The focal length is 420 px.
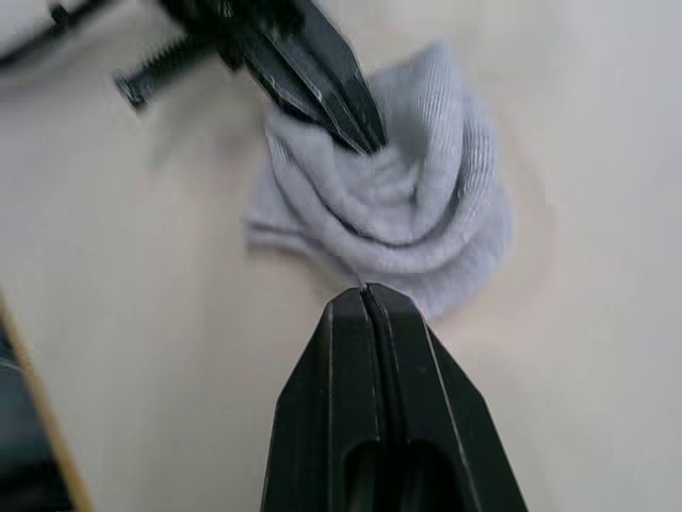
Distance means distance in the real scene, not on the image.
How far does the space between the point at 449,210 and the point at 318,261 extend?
0.144 feet

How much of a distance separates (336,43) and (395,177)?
5.4 cm

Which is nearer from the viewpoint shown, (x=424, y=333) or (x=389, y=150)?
(x=424, y=333)

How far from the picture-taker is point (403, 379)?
0.062m

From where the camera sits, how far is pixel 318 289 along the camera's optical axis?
0.423ft

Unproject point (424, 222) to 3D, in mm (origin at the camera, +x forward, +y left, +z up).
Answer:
(119, -24, 9)

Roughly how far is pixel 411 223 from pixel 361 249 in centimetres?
1.6

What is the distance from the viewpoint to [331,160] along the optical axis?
0.443 feet

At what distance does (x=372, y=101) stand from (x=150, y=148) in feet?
0.331

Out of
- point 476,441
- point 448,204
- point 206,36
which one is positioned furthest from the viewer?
point 206,36

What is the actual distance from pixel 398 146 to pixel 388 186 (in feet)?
0.048

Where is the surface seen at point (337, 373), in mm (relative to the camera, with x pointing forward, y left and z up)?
(62, 1, -18)

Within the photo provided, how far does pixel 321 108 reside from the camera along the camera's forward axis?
13.9 cm

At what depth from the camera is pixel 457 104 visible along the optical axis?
0.410 ft

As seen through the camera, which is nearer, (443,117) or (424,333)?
(424,333)

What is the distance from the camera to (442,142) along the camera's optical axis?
120 millimetres

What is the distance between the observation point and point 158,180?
0.554 ft

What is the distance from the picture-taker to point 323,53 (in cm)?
14.1

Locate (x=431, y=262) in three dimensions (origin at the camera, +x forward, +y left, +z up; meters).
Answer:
(0.116, -0.025, -0.003)

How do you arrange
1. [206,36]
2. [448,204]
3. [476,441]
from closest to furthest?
1. [476,441]
2. [448,204]
3. [206,36]

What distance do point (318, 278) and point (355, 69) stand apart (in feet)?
0.233

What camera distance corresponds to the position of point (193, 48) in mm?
163
